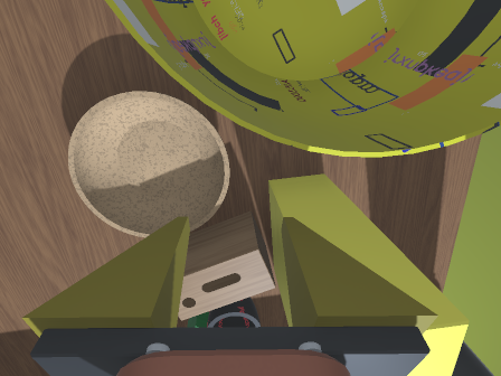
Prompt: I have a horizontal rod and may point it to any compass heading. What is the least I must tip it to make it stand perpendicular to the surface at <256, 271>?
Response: 90°

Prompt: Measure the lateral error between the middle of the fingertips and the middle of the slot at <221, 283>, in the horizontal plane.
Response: 92 millimetres

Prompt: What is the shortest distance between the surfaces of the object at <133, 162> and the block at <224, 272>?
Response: 18 millimetres

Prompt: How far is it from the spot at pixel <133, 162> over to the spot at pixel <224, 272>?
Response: 114 millimetres

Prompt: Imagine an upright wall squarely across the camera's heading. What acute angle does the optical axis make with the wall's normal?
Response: 65°

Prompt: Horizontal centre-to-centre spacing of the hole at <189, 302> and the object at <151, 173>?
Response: 102 millimetres

